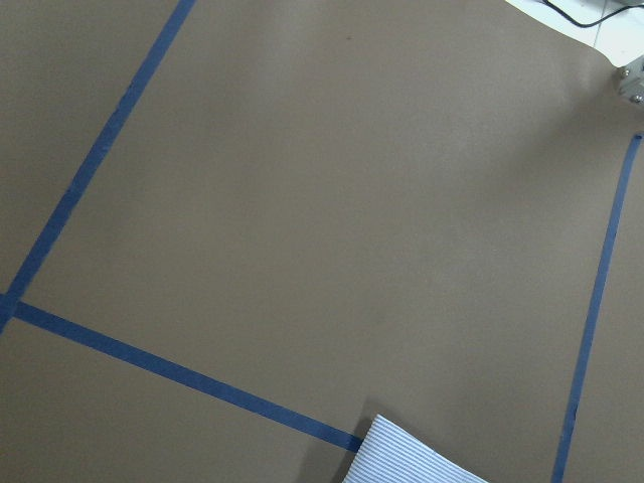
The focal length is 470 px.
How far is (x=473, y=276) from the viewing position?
36.4cm

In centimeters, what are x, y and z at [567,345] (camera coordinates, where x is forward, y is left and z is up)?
(37.3, -19.5, -8.1)

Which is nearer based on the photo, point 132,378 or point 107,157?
point 132,378

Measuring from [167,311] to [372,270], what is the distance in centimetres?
14.6

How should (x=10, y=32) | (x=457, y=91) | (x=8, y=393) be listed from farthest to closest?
(x=457, y=91) → (x=10, y=32) → (x=8, y=393)

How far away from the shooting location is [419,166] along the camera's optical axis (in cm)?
37.2

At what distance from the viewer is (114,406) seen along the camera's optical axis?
0.286 meters

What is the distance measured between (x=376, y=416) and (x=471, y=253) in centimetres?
14.4

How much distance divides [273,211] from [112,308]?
0.123m

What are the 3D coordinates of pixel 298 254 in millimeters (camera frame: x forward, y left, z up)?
(333, 17, -7)

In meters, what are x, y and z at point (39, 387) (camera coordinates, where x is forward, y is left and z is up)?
(0.277, 0.168, -0.086)

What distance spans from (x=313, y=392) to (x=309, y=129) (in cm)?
19.1

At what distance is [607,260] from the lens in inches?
15.75

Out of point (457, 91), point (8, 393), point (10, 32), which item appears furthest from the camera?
point (457, 91)

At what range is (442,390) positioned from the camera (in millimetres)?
341

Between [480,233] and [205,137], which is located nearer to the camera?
[205,137]

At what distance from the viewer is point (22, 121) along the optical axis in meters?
0.303

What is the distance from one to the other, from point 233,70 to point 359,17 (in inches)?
4.65

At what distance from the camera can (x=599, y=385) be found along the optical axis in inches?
14.72

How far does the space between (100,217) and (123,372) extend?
10.0 centimetres

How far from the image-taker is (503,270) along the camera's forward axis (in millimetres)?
372

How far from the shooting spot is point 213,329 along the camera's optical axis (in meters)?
0.309
